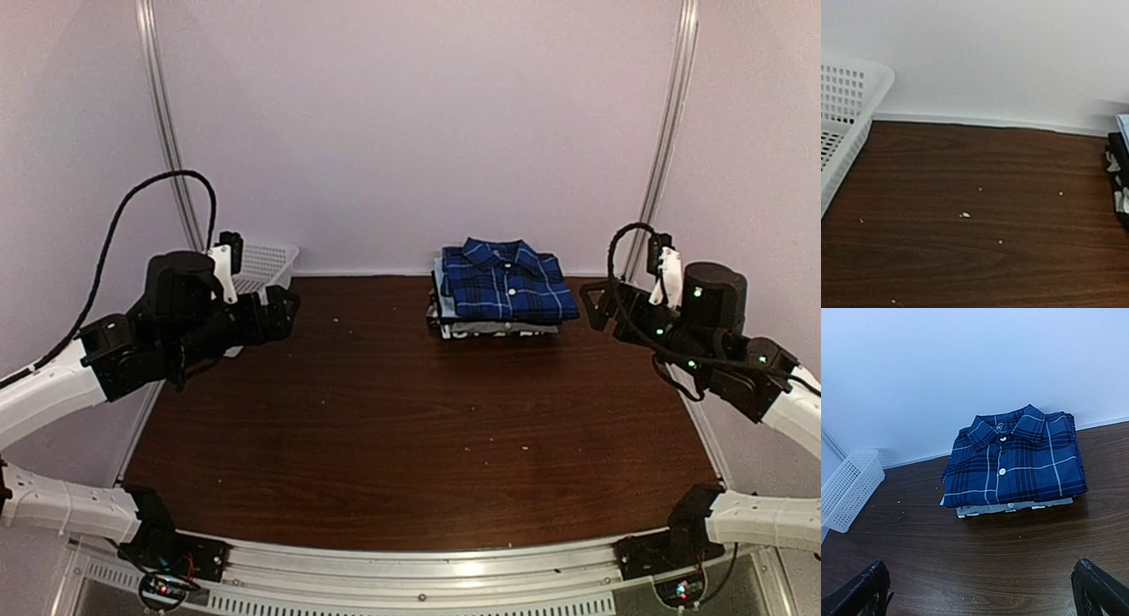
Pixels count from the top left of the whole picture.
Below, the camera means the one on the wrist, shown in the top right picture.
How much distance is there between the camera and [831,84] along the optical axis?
1.675ft

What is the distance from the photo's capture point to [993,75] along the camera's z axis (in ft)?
1.873

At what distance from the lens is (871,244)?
0.416 m

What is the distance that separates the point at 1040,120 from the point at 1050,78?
79 mm

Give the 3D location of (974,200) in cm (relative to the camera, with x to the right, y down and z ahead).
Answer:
(-0.2, 5.9, 48.2)

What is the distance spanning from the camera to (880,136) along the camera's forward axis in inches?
21.62

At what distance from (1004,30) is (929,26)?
0.104m

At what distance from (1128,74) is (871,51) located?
0.397m

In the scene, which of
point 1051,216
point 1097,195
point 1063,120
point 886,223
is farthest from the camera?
point 1063,120

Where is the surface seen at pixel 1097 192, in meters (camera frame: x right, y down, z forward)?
(0.174, 0.054, 0.522)

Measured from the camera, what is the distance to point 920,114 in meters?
0.598

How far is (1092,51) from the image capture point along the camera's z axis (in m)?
0.549

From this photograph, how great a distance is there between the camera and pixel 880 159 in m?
0.515

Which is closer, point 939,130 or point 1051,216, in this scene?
point 1051,216

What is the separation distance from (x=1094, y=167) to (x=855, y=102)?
0.364 meters

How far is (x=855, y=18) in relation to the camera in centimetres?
49.7

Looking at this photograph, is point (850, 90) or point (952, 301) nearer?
point (952, 301)
